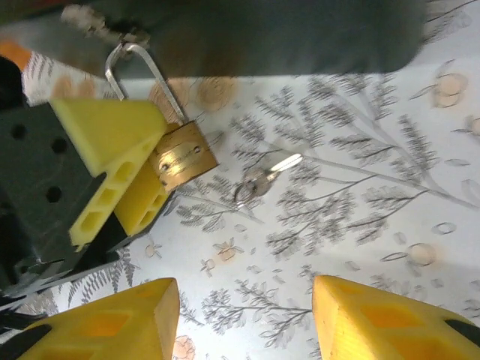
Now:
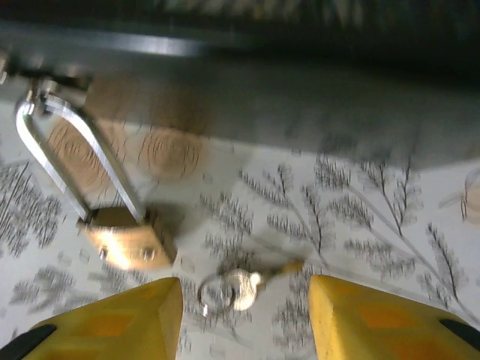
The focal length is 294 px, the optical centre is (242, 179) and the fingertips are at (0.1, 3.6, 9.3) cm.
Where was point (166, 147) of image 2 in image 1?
[211, 88]
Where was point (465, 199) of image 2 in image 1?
[434, 88]
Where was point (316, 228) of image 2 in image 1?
[309, 130]
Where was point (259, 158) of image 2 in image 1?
[270, 85]
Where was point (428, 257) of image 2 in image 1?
[402, 144]
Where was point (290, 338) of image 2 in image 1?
[289, 215]
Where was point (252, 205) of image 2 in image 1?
[264, 119]
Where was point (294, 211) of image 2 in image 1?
[293, 119]
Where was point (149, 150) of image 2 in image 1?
[202, 92]
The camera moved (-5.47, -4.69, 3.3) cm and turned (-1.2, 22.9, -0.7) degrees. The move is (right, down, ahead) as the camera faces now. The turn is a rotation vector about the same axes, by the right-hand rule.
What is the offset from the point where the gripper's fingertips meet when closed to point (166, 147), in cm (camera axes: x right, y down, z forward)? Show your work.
Match in image 1: (211, 88)
Lens distortion: small
Corrected for the turn = (211, 88) rotated by (1.2, -22.9, 0.7) degrees = (80, 67)
Shift in x = 80 - 166 = -86 px
Pixels from centre = 80 - 242 = -162 px
Depth = (focal length * move right - pixels from centre * move ahead) / shift = (294 * (-5.47) - (-162) * 3.3) / (-86) = (-1608.18 - (-534.6)) / (-86) = -1073.58 / (-86) = 12.5 cm
Right of the camera = (x - centre x) * depth / focal length = (166 - 242) * 12.5 / 294 = -3.2 cm
Down from the camera = (y - centre y) * depth / focal length = (147 - 179) * 12.5 / 294 = -1.4 cm
From the fingertips = (right, down, depth) - fingertips = (-3.2, -1.4, 12.5) - (0.1, 3.6, 9.3) = (-3.3, -5.0, 3.2) cm
Between the fingers? no
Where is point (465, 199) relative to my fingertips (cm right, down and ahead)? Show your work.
Match in image 1: (434, 88)
Lens distortion: small
Corrected for the turn = (434, 88) rotated by (1.2, -22.9, 0.7) degrees = (297, 97)
Shift in x = 297 - 465 = -168 px
Pixels from centre = 297 - 242 = 55 px
Depth = (focal length * move right - pixels from centre * move ahead) / shift = (294 * (-5.47) - 55 * 3.3) / (-168) = (-1608.18 - 181.5) / (-168) = -1789.68 / (-168) = 10.7 cm
Right of the camera: about 8.3 cm
Down from the camera: about 0.7 cm
From the fingertips = (right, down, depth) - fingertips = (8.3, 0.7, 10.7) - (0.1, 3.6, 9.3) = (8.2, -2.9, 1.4) cm
Between the fingers? no
